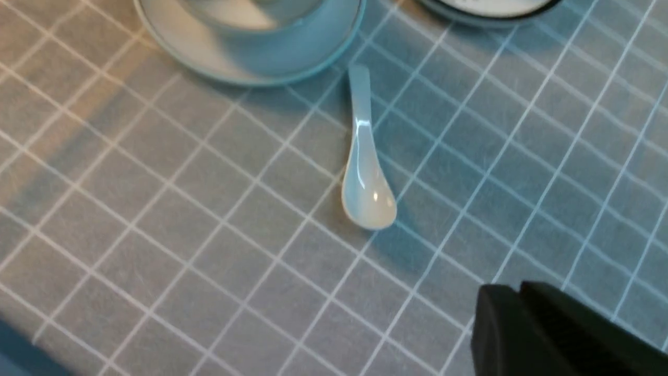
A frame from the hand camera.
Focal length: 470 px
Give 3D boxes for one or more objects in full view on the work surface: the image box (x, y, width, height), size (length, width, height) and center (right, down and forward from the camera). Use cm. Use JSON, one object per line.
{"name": "white spoon", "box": [342, 65, 55, 165], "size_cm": [13.5, 3.5, 2.3], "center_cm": [1.9, -3.3, 36.3]}

